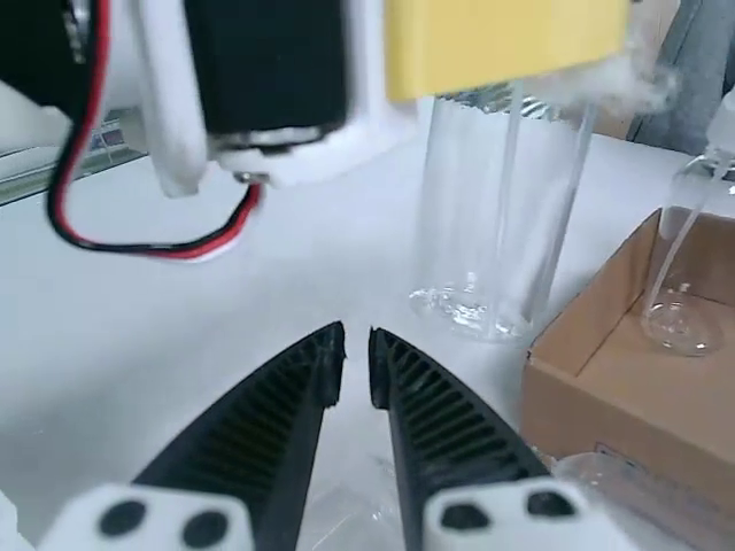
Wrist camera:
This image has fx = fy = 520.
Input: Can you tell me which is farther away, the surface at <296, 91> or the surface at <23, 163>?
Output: The surface at <23, 163>
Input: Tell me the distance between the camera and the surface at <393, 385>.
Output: Roughly 0.115 m
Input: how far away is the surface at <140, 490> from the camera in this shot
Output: Roughly 0.077 m
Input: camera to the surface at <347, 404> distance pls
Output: Roughly 0.275 m
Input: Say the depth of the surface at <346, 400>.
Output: Roughly 0.278 m
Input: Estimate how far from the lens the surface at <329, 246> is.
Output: Roughly 0.411 m
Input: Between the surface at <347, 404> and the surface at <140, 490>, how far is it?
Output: Roughly 0.202 m
